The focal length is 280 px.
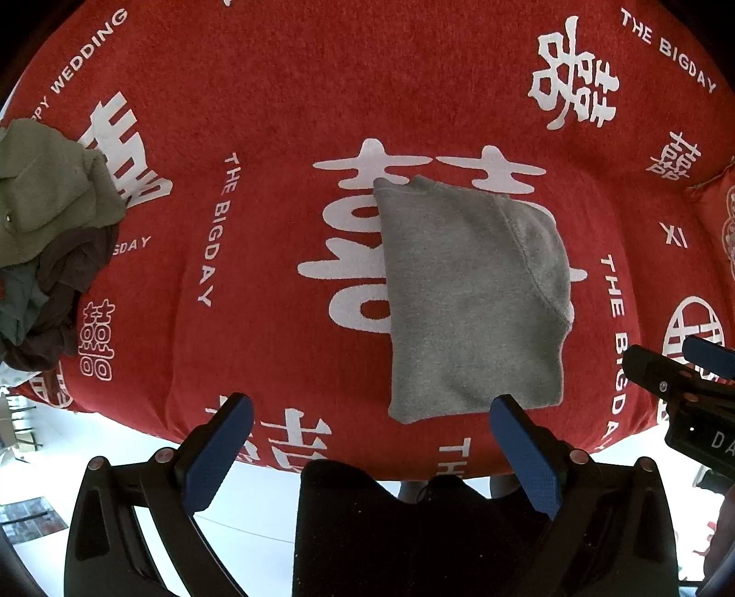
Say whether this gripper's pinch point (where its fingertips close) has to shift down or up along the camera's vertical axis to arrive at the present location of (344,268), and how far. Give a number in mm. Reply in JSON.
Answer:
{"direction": "up", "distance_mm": 88}

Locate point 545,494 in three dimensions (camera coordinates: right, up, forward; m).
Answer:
(0.054, -0.057, 0.061)

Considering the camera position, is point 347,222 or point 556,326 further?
point 347,222

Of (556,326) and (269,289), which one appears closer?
(556,326)

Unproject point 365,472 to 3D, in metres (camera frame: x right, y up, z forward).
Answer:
(-0.006, -0.211, 0.329)

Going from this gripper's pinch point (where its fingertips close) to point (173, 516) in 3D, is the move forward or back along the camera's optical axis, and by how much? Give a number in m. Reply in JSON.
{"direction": "back", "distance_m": 0.086}

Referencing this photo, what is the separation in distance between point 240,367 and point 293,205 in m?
0.25

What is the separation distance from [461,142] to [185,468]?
0.50 meters

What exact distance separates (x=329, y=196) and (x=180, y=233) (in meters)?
0.29

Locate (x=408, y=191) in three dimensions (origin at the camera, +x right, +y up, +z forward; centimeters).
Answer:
(5.1, 16.0, 35.3)

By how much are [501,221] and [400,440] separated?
291mm

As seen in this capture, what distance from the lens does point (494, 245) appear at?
300mm

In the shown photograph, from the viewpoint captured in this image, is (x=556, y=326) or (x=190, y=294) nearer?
(x=556, y=326)

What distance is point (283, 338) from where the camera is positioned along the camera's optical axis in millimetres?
350

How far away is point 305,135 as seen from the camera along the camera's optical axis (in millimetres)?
380

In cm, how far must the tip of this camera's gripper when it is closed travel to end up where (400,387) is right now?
15.1

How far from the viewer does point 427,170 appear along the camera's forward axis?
390 millimetres

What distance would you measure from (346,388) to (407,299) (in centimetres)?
12.8

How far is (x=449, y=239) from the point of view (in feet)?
1.05

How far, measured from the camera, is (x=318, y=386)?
334mm

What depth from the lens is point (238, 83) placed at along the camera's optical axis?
10.86 inches

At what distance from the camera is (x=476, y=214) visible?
0.32 metres

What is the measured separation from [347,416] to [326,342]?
3.71 inches

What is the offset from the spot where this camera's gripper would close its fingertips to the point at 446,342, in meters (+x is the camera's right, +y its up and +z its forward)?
(0.076, 0.003, 0.145)

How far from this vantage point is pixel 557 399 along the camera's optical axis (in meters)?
0.26
